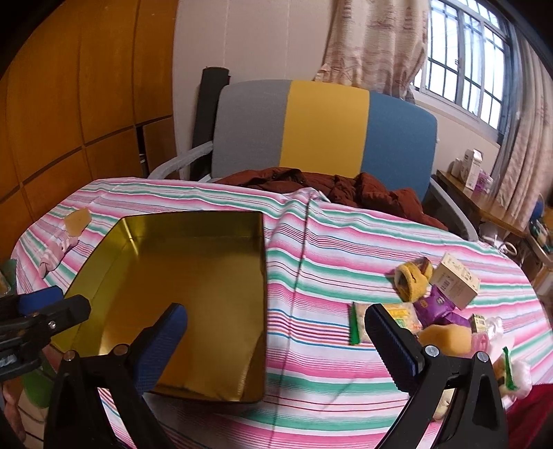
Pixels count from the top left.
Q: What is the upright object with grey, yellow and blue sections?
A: It is a padded headboard.
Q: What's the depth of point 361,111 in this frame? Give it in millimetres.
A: roughly 746 millimeters
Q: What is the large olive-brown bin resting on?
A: A striped cloth on the bed
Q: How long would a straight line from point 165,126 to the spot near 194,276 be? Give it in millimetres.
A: roughly 1307 millimeters
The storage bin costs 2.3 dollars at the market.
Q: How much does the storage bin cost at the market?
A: The storage bin costs 2.3 dollars.
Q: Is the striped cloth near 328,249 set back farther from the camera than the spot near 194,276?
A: yes
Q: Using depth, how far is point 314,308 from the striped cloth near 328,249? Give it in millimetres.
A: roughly 122 millimeters
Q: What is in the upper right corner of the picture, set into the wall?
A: It is a window with several panes.
